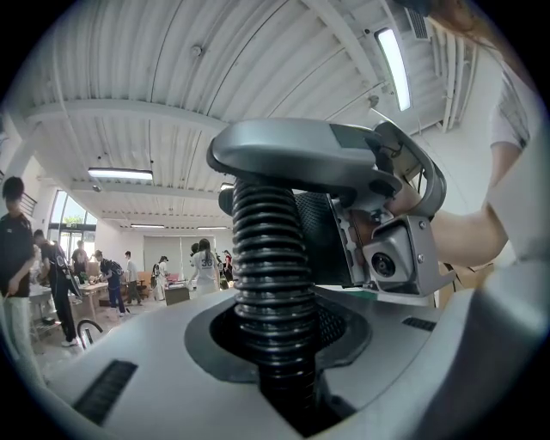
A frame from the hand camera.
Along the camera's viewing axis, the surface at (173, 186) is 96 inches out.
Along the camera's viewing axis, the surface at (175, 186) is 98 inches out.
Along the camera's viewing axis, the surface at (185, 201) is 125 inches out.
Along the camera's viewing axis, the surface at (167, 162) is 70 inches out.
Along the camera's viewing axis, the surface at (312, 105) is 53 inches out.
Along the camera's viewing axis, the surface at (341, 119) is 62 inches out.
